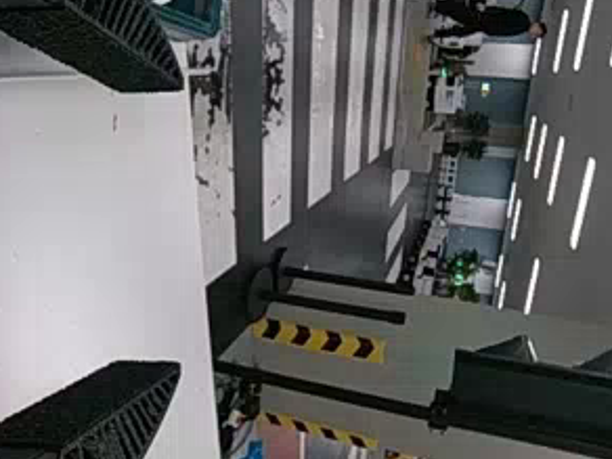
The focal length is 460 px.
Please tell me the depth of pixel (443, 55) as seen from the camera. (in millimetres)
9069 millimetres
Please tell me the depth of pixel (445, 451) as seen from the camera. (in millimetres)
2512 millimetres
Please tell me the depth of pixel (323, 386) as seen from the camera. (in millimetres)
1798 millimetres
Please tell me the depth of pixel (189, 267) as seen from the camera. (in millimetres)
686 millimetres
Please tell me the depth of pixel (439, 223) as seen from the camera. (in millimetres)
12593 millimetres
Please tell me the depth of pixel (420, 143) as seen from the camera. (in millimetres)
7322 millimetres
